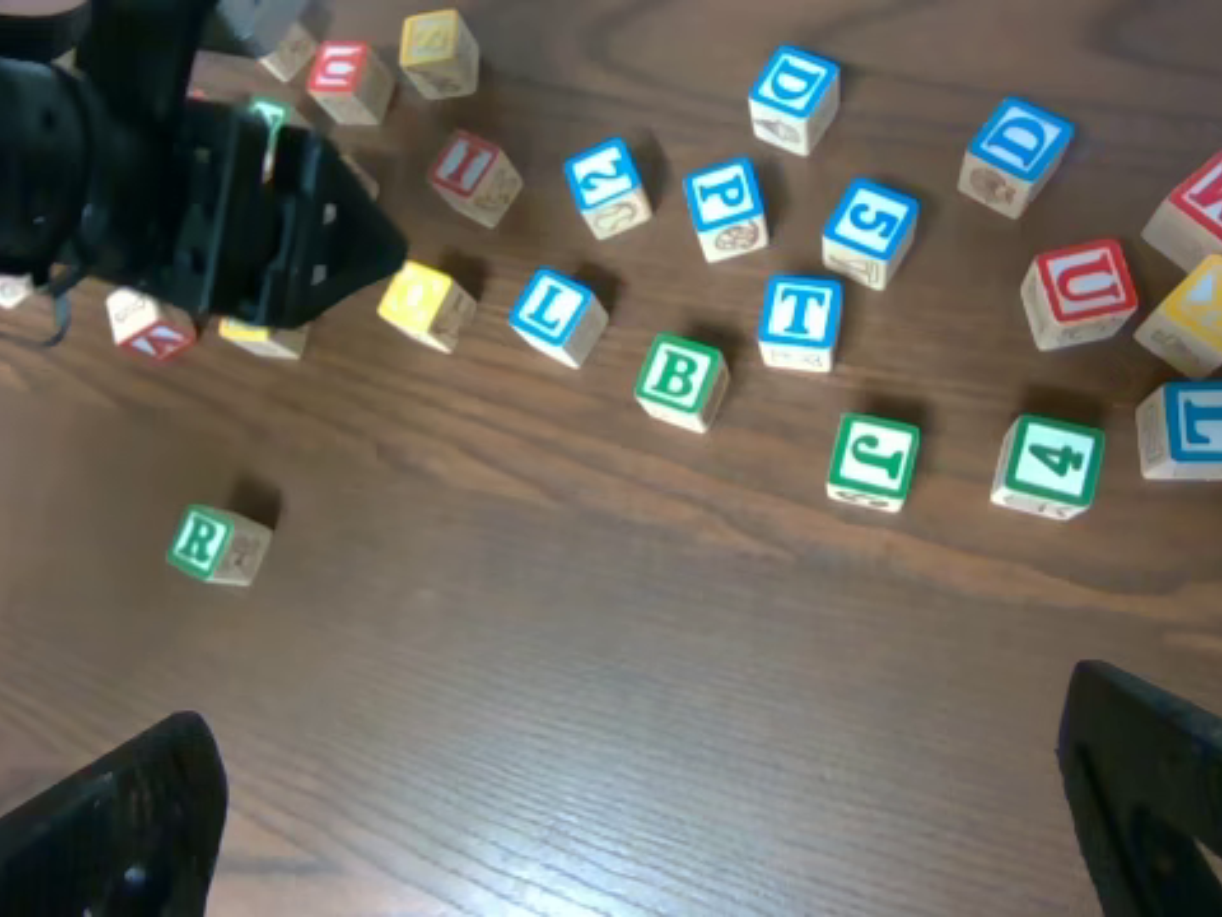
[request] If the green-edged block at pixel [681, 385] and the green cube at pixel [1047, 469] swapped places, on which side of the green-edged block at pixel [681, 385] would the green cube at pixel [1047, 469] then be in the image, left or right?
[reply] Left.
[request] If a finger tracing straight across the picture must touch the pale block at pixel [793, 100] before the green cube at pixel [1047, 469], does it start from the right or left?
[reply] Left.
